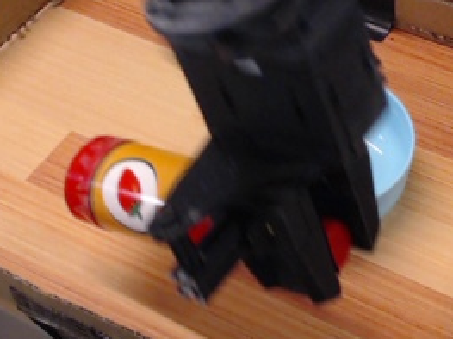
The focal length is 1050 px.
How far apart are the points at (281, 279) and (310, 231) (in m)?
0.03
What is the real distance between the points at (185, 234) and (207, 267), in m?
0.02
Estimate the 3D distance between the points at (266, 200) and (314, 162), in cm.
2.4
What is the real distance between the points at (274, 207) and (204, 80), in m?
0.04
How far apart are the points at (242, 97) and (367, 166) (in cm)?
6.5
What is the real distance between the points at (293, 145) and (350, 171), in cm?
4.3
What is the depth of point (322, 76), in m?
0.27
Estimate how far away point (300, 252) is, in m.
0.30
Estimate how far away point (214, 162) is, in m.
0.29
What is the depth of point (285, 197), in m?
0.30
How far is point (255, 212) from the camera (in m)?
0.29
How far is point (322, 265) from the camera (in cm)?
31.6
